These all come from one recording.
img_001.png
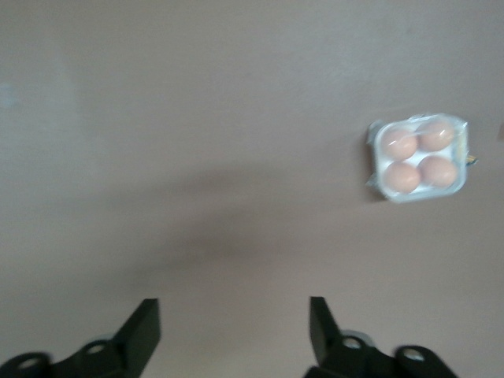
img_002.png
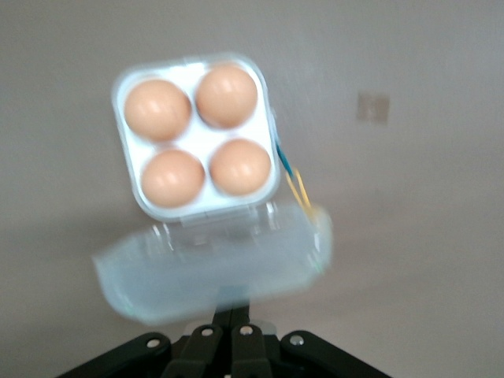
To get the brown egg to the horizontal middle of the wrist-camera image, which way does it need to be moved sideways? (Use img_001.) Left
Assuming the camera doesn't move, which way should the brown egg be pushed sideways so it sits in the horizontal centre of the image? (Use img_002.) Right
